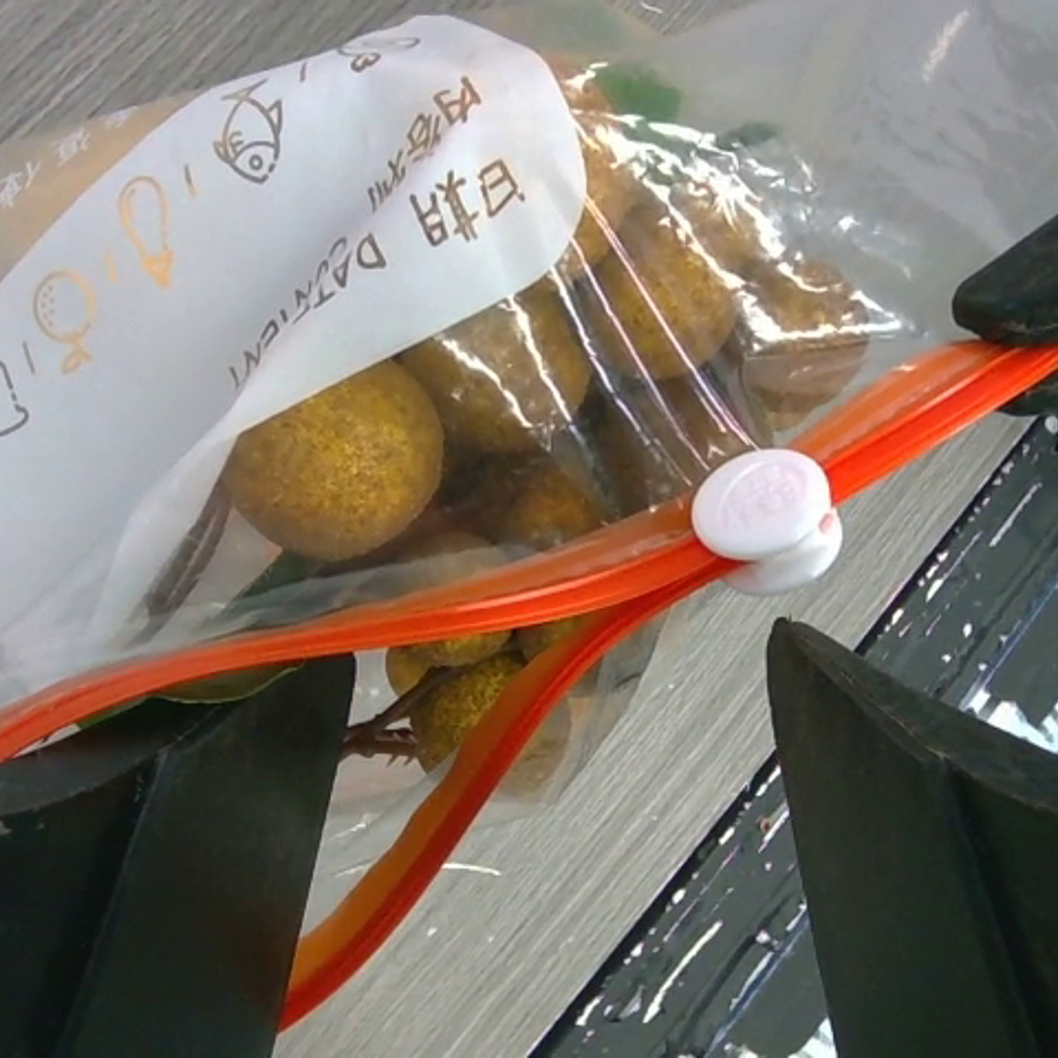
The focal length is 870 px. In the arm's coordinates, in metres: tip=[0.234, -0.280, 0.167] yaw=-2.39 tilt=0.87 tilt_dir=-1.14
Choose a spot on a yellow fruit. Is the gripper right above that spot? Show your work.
Yellow fruit: at (307, 483)
Going straight down, the gripper lands at: (399, 553)
Gap right in the picture ≈ -0.043 m
Gap up in the picture ≈ 0.025 m
Picture right, in the arm's axes = (cos(yaw), sin(yaw)) = (cos(-2.39), sin(-2.39)) = (-0.731, -0.683)
Picture up, in the arm's axes = (-sin(yaw), cos(yaw)) = (0.683, -0.731)
Move = gap right · picture right + gap up · picture up = -0.043 · (-0.731, -0.683) + 0.025 · (0.683, -0.731) = (0.049, 0.011) m
New position = tip + move = (0.234, -0.280) + (0.049, 0.011) = (0.283, -0.269) m
Distance to move = √(0.049² + 0.011²) = 0.050 m
Lined up (within 0.02 m)? 0.050 ≥ 0.02, so no
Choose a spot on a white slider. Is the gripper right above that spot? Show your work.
White slider: at (761, 512)
Going straight down, the gripper lands at: (399, 553)
Gap right in the picture ≈ 0.004 m
Gap up in the picture ≈ 0.023 m
Picture right, in the arm's axes = (cos(yaw), sin(yaw)) = (cos(-2.39), sin(-2.39)) = (-0.731, -0.683)
Picture up, in the arm's axes = (-sin(yaw), cos(yaw)) = (0.683, -0.731)
Move = gap right · picture right + gap up · picture up = 0.004 · (-0.731, -0.683) + 0.023 · (0.683, -0.731) = (0.013, -0.020) m
New position = tip + move = (0.234, -0.280) + (0.013, -0.020) = (0.247, -0.300) m
Distance to move = √(0.013² + (-0.020)²) = 0.024 m
Lined up (within 0.02 m)? 0.024 ≥ 0.02, so no
